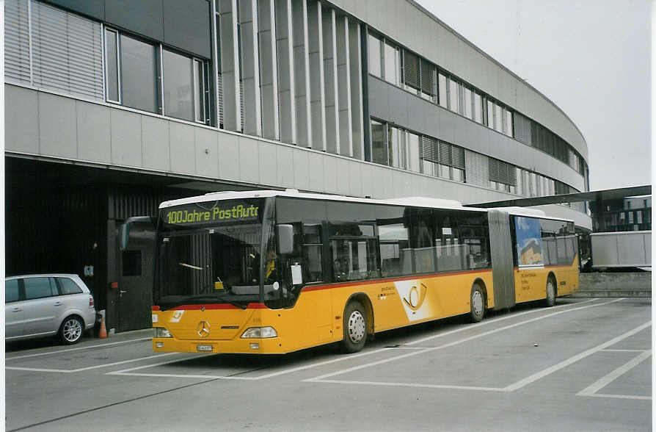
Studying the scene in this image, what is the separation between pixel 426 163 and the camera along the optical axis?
3500 cm

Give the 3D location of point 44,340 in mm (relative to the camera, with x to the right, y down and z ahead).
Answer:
(-7040, 3087, 18062)

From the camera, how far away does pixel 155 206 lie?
21359 millimetres

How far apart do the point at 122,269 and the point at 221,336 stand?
9616mm

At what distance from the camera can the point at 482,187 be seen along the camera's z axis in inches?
1594

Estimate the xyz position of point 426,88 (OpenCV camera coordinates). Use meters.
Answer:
(4.73, -6.10, 34.88)

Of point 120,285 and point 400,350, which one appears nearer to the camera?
point 400,350

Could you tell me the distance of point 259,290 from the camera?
37.4ft

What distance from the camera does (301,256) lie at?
1216 centimetres

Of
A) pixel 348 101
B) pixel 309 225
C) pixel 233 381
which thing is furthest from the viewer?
pixel 348 101

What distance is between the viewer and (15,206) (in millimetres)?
20031

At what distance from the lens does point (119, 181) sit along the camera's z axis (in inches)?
777

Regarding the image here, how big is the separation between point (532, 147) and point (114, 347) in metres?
37.5

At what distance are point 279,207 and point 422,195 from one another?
22589mm

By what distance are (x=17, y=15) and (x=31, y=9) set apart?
0.46m

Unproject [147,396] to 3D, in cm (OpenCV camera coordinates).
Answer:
(-236, 236, 952)

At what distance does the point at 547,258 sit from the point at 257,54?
11.5 m

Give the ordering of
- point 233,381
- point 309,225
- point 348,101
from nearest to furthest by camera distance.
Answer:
point 233,381, point 309,225, point 348,101

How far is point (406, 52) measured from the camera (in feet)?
110

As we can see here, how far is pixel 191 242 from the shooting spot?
12.0 meters

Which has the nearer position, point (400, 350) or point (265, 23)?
point (400, 350)

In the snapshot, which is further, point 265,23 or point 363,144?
point 363,144

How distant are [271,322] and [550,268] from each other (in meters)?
15.3
